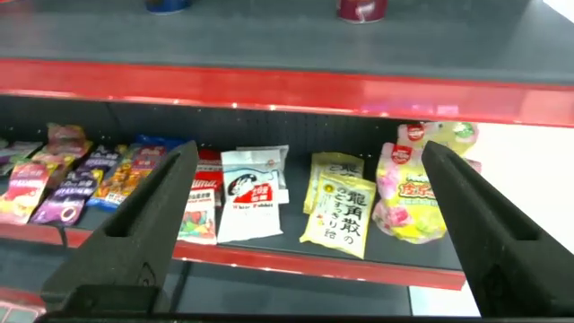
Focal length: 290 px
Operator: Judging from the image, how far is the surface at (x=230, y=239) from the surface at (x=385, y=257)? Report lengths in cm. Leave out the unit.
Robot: 32.4
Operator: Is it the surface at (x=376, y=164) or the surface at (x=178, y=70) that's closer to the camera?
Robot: surface at (x=178, y=70)
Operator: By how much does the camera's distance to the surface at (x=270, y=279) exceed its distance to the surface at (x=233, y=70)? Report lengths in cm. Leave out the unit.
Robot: 67.6
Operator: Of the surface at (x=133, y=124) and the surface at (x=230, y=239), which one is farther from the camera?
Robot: surface at (x=133, y=124)
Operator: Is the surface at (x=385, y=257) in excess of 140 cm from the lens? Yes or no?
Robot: no
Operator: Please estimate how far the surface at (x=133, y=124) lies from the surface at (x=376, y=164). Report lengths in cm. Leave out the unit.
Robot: 66.6
